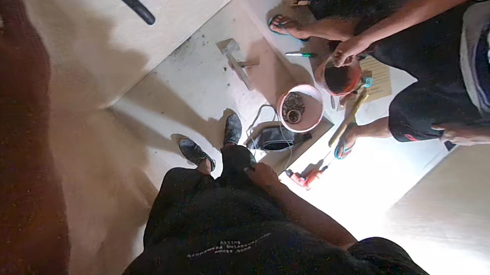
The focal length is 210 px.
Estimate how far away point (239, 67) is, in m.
1.277
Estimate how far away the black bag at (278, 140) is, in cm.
140.2
